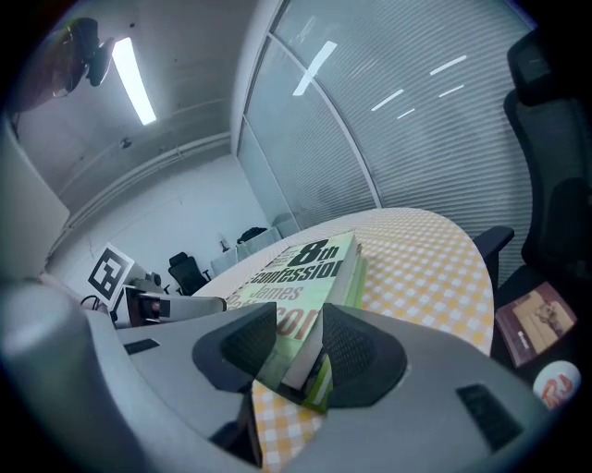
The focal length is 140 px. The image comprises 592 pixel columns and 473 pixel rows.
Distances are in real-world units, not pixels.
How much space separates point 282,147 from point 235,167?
175.0 centimetres

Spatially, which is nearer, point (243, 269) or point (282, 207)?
point (243, 269)

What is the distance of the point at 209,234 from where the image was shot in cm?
235.7

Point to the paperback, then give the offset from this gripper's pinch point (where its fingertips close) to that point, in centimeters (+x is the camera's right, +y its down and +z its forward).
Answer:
(311, 268), offset (2.3, -1.5, 5.1)

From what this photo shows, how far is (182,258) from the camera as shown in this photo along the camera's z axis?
2.06 m

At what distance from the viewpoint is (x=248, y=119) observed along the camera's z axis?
1.44 m

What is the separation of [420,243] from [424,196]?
1.775 ft

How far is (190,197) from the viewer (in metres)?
2.22

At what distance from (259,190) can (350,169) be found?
5.853ft

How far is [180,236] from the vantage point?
7.103ft

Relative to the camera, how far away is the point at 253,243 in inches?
88.24

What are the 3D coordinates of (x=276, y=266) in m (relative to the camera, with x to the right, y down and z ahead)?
(-0.032, 0.048, 0.207)

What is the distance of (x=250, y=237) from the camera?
99.72 inches

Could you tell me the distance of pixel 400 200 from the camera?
638 millimetres

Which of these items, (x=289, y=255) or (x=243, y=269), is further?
(x=243, y=269)

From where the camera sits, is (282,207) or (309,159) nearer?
(309,159)

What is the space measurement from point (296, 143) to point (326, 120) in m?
0.38

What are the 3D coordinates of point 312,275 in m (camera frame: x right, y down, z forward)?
(0.016, 0.043, 0.145)
